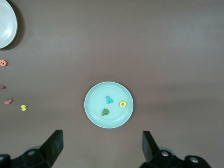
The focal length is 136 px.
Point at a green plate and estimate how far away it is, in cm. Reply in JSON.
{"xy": [108, 105], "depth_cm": 56.7}
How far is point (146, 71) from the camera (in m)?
0.54
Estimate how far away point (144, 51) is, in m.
0.53
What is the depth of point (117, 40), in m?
0.52
